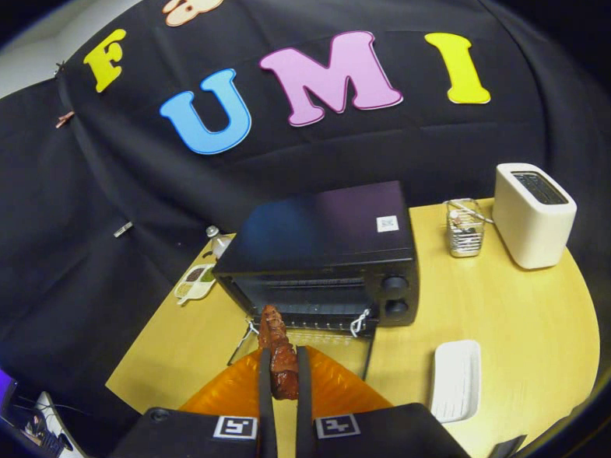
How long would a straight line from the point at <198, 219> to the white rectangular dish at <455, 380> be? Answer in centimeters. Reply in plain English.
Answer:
Estimated: 108.4 centimetres.
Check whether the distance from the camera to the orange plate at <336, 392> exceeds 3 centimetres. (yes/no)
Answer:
yes
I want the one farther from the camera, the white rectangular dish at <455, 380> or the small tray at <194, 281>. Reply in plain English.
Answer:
The farther one is the small tray.
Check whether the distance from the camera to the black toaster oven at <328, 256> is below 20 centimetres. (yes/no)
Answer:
no
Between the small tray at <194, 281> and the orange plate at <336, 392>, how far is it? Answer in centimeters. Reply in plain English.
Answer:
Best guess: 73.5 centimetres.
